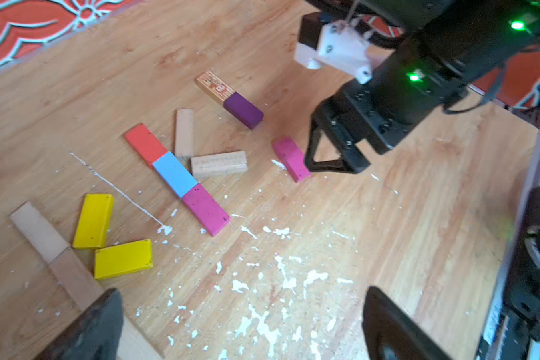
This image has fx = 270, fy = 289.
<question>How far is the red block near x=141, y=139 from my fingertips (inches)?</question>
<answer>12.5 in in a straight line.</answer>
<question>Which of the pink block near x=207, y=210 and the blue block near x=167, y=165 sits nearer to my fingertips?</question>
<answer>The pink block — that one's closer.</answer>
